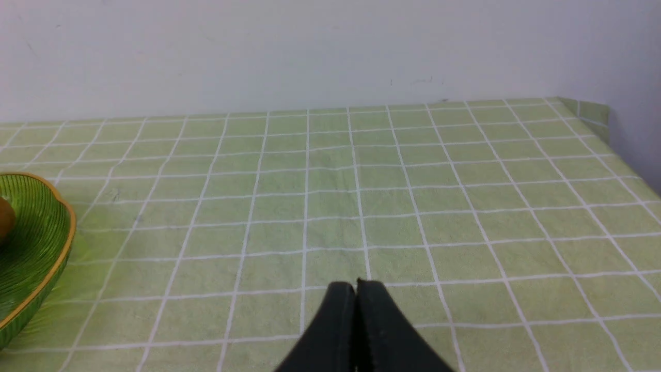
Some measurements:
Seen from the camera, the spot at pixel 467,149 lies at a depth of 48.5 cm.
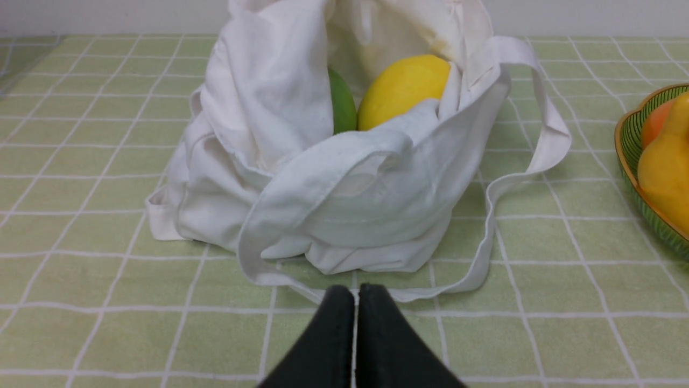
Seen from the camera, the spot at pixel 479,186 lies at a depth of 35.3 cm.
